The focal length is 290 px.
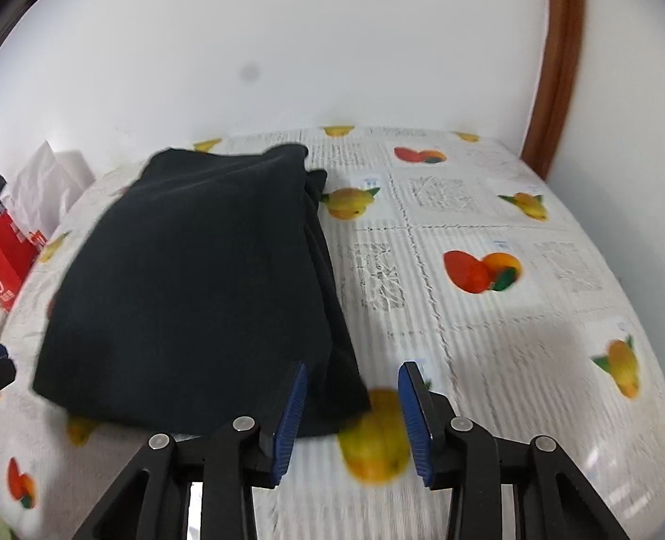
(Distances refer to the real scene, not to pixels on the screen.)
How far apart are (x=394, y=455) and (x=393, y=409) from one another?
31 mm

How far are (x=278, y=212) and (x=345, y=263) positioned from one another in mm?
77

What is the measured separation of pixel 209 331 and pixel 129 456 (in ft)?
0.414

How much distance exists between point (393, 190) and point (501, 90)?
369mm

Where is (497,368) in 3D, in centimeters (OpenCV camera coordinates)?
(12.0, 7.0, 17.8)

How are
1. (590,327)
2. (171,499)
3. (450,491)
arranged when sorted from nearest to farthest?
(171,499)
(450,491)
(590,327)

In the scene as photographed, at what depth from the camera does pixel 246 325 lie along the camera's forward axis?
0.508 ft

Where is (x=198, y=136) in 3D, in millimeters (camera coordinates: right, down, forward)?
(-263, -265, 483)

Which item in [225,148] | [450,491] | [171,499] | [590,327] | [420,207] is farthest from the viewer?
[225,148]

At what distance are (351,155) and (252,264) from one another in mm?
285

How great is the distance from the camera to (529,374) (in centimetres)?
17.1

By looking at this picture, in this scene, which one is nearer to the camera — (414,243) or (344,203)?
(414,243)

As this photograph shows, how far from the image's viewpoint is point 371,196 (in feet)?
1.063

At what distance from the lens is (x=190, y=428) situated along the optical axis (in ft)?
0.421

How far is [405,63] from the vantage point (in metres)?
0.401

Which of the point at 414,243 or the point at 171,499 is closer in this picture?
the point at 171,499

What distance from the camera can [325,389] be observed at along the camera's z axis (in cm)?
13.5

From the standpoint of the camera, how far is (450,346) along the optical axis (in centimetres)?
19.4

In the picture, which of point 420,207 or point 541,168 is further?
point 541,168

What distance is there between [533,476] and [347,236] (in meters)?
0.250

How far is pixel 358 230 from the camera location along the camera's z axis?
0.284 metres

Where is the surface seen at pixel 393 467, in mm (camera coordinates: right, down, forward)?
(35, 117, 141)

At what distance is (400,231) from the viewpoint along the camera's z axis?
28.1cm
